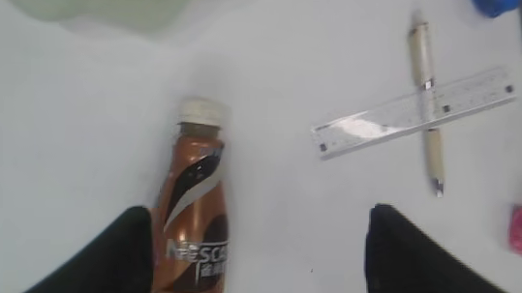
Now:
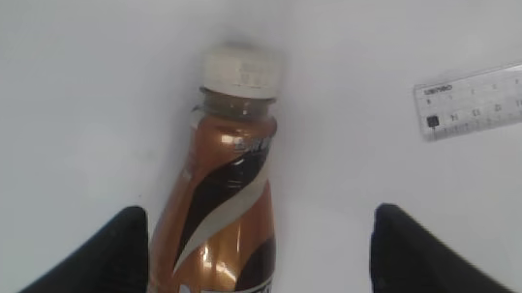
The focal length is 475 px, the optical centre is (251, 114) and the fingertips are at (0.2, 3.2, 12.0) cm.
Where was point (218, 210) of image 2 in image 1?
[190, 191]
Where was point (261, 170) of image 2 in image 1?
[216, 170]
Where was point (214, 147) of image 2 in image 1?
[187, 154]
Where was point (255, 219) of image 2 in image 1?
[213, 199]
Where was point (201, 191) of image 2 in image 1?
[180, 181]
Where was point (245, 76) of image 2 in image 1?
[203, 112]
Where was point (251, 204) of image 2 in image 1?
[211, 188]
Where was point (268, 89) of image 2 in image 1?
[217, 120]
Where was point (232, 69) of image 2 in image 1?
[195, 107]
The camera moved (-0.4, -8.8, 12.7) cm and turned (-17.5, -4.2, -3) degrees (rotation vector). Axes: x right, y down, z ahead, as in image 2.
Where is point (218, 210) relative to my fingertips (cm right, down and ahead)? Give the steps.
Same point in image 1: (190, 191)
Lens distortion: small
Without the rotation = (190, 191) rotated by (17.5, 4.2, 3) degrees = (225, 42)
Disparity in y = 42 − 210 = -168 px
Pixels from centre = 42 − 114 = -72 px
Depth = (focal length × move down − pixels from centre × move ahead) ÷ disparity = (475 × (-8.8) − (-72) × 12.7) ÷ (-168) = (-4180 − (-914.4)) ÷ (-168) = -3265.6 ÷ (-168) = 19.4 cm
Right of the camera = (x − centre x) × depth ÷ focal length = (218 − 251) × 19.4 ÷ 475 = -1.3 cm
Down from the camera = (y − centre y) × depth ÷ focal length = (210 − 114) × 19.4 ÷ 475 = 3.9 cm
From the fingertips = (right, down, depth) − fingertips = (-1.3, 3.9, 19.4) − (0.2, 3.2, 12.0) = (-1.5, 0.7, 7.4) cm
Between the fingers? no
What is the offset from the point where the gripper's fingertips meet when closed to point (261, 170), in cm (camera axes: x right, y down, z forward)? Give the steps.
Same point in image 1: (216, 170)
Lens distortion: small
Without the rotation = (216, 170) rotated by (17.5, 4.2, 3) degrees = (252, 23)
Disparity in y = 23 − 170 = -147 px
Pixels from centre = 23 − 114 = -91 px
Depth = (focal length × move down − pixels from centre × move ahead) ÷ disparity = (475 × (-8.8) − (-91) × 12.7) ÷ (-147) = (-4180 − (-1155.7)) ÷ (-147) = -3024.3 ÷ (-147) = 20.6 cm
Right of the camera = (x − centre x) × depth ÷ focal length = (261 − 251) × 20.6 ÷ 475 = 0.4 cm
Down from the camera = (y − centre y) × depth ÷ focal length = (170 − 114) × 20.6 ÷ 475 = 2.4 cm
From the fingertips = (right, down, depth) − fingertips = (0.4, 2.4, 20.6) − (0.2, 3.2, 12.0) = (0.2, -0.8, 8.6) cm
Between the fingers? no
